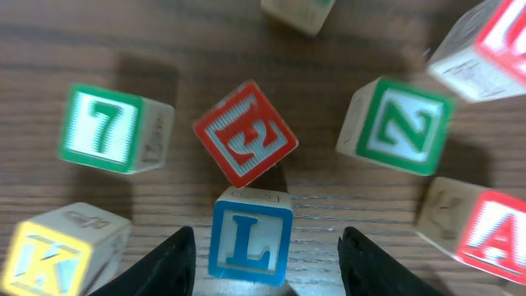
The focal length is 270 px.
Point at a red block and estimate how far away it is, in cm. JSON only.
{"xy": [245, 135], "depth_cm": 9.8}
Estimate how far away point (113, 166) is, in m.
0.10
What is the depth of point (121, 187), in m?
0.13
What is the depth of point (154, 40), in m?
0.13
